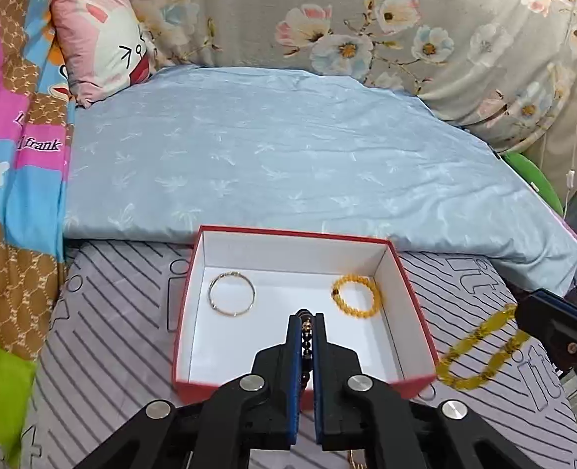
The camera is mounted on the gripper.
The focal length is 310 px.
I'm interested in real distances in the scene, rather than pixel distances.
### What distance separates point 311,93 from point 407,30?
distance from point 311,93 to point 407,30 is roughly 0.44 m

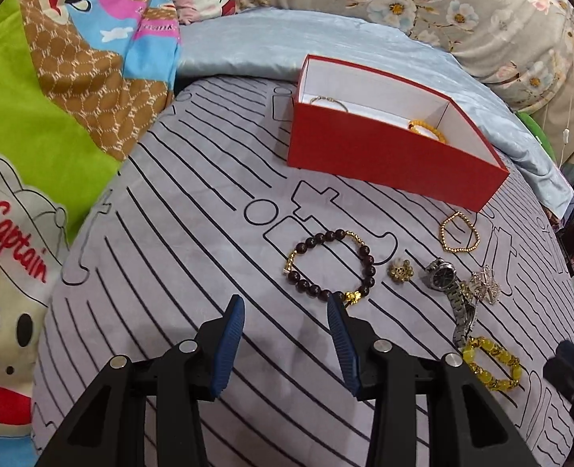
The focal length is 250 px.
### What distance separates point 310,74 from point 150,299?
distance from point 310,74 to point 150,299 is roughly 0.33 m

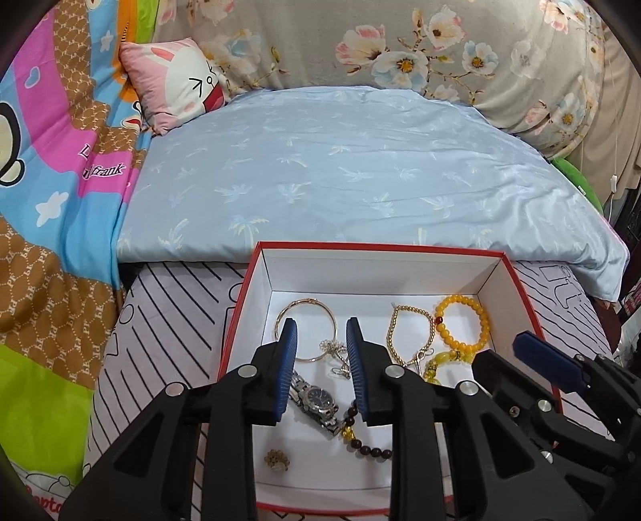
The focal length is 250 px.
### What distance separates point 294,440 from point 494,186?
distance from point 294,440 to point 494,186 is roughly 0.47 m

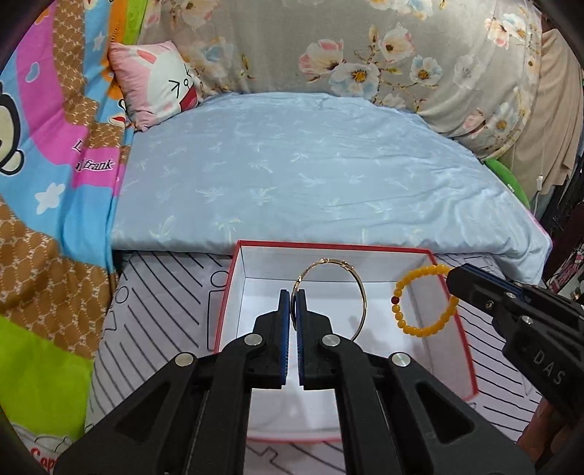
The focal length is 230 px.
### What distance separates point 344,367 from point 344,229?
distance from point 344,367 to point 344,229 is roughly 0.25 m

